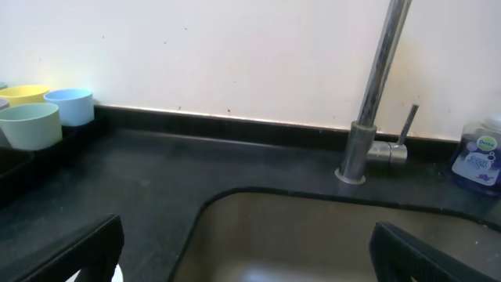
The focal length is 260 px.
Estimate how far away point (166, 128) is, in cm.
52.2
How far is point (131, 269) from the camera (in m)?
0.25
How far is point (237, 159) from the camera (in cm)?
45.3
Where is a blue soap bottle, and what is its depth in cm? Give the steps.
Position in the image: (475, 161)
Edges: (475, 122), (475, 190)
Size in pixels = 190 - 122 = 68 px
Actual size ≈ 11.1 cm
Depth = focal length × actual size / size in pixels = 260 × 11.1 / 68 = 42.4 cm
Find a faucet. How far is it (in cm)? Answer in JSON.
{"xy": [365, 150], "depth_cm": 38.7}
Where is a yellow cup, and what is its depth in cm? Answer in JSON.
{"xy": [27, 94], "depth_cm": 47.7}
